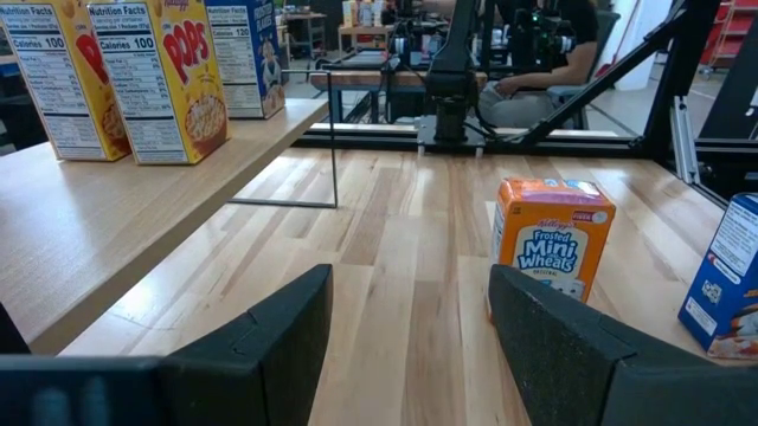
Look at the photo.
**Question:** Suppose the image is cut down the middle and the two halves trade places. Would the yellow cereal box @ x=154, y=31 then sit in the left-hand half? Format: JSON
**Answer:** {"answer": "no"}

**Question:** Is the blue cereal box @ x=719, y=308 closer to the image's right edge than to its left edge? Format: JSON
**Answer:** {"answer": "yes"}

